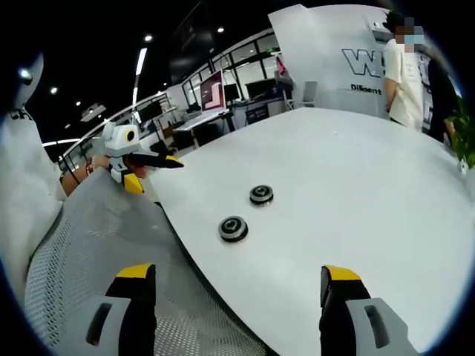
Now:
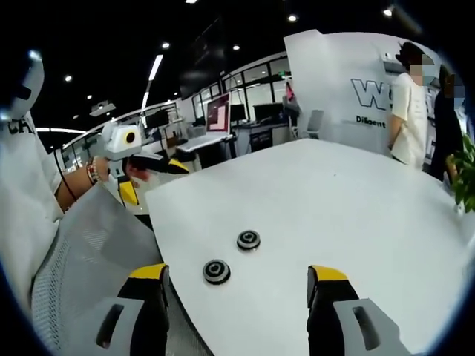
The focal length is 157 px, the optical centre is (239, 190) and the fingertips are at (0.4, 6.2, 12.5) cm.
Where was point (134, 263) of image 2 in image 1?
[144, 237]
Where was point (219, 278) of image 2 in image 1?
[235, 234]
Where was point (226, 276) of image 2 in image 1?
[243, 232]
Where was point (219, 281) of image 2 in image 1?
[236, 238]
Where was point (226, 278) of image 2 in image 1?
[243, 234]
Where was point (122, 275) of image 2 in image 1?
[131, 249]
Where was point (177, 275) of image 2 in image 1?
[190, 240]
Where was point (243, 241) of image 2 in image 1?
[255, 195]
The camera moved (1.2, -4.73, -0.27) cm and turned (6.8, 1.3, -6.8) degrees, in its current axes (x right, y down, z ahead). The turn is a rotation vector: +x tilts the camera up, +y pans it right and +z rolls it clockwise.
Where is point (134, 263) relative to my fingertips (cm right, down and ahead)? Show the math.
Same point in image 1: (144, 237)
Lens distortion: too large to triangulate
Estimated depth ≈ 22.0 cm
Right of the camera ≈ -19.3 cm
Down from the camera ≈ 13.5 cm
From the fingertips = (right, down, depth) - fingertips = (-19.3, 13.5, 22.0) - (0.4, 6.2, 12.5) = (-19.7, 7.3, 9.5) cm
Between the fingers? no
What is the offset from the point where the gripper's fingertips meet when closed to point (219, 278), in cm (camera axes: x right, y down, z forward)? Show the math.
Same point in image 1: (235, 234)
Lens distortion: too large to triangulate
Estimated depth ≈ 21.0 cm
Right of the camera ≈ -3.0 cm
Down from the camera ≈ 13.3 cm
From the fingertips = (right, down, depth) - fingertips = (-3.0, 13.3, 21.0) - (0.4, 6.2, 12.5) = (-3.4, 7.1, 8.5) cm
Between the fingers? no
